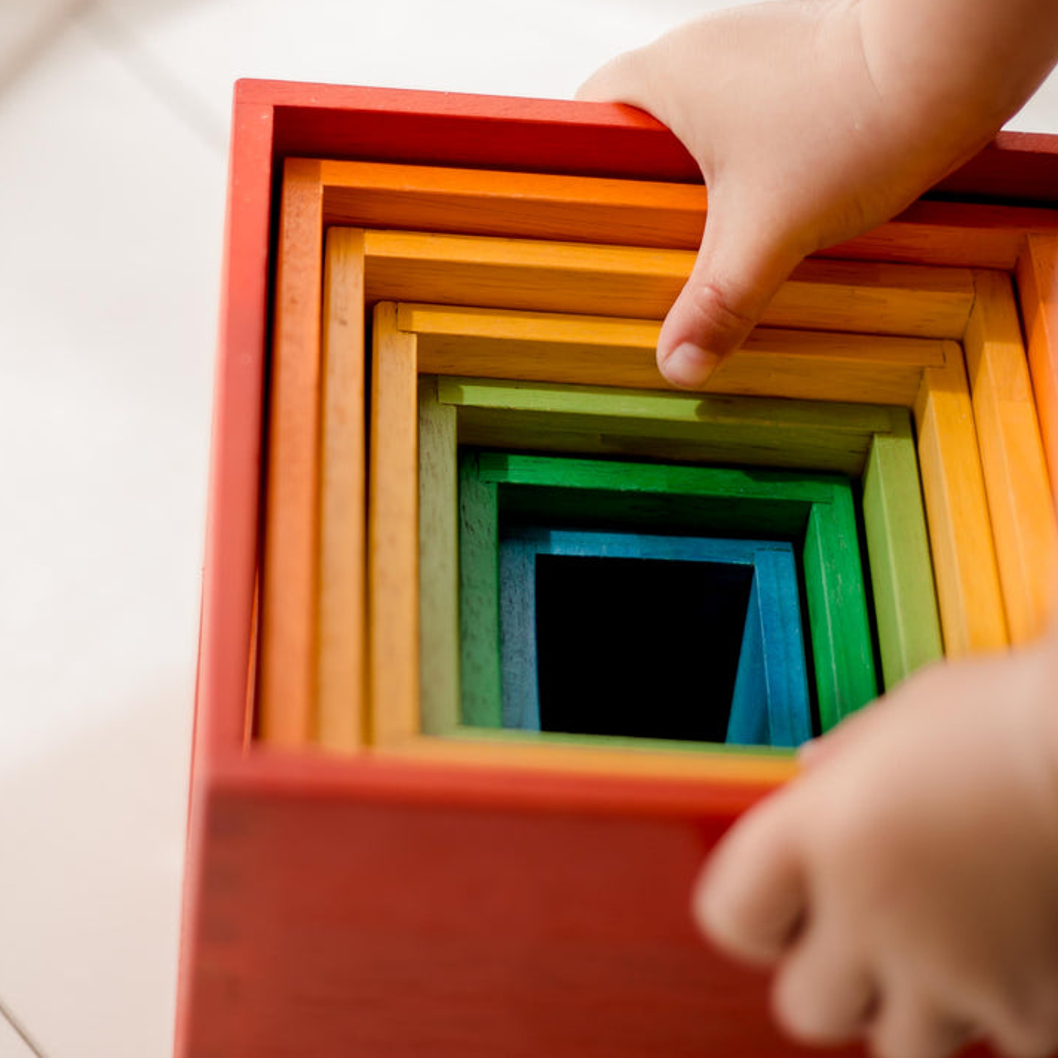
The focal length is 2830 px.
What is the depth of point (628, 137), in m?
0.567
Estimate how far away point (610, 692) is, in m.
0.623
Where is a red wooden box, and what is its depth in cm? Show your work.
Position in the image: (468, 845)
Edge pixels: (450, 97), (477, 1049)
Size in pixels = √((477 − 450)² + (1049 − 97)²) = 952 px
True size ≈ 17.0 cm
Distance = focal length × true size ÷ size in pixels = 2830 × 17.0 ÷ 952 = 50.5 cm
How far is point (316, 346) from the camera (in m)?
0.539
